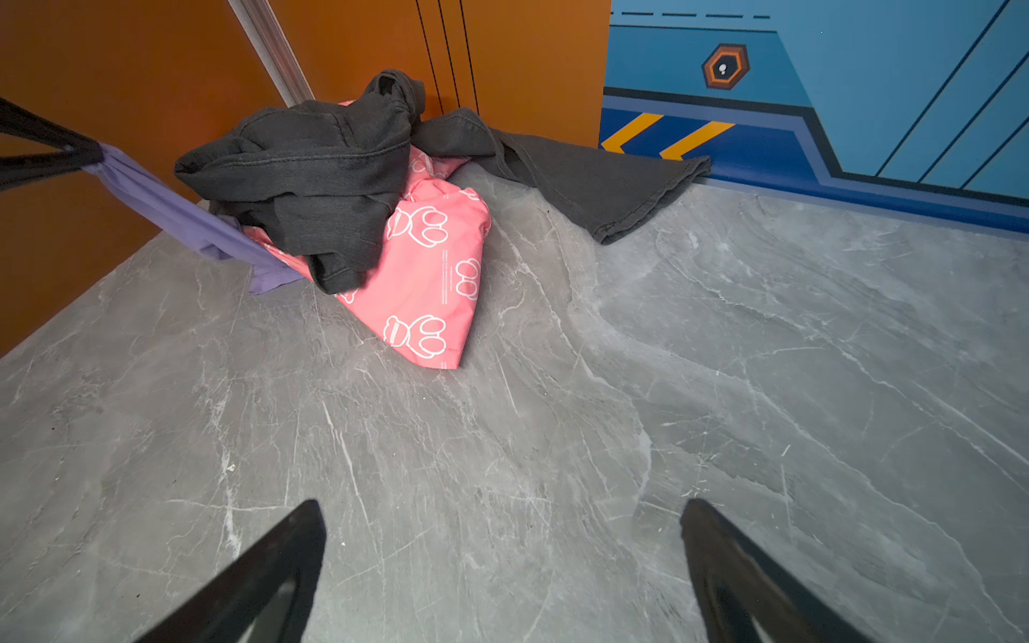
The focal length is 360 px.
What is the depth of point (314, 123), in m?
0.404
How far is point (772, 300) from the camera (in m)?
0.357
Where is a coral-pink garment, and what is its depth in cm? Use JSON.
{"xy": [416, 298], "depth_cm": 35.8}
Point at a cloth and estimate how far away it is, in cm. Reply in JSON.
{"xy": [180, 217], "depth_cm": 33.8}
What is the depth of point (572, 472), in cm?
29.4
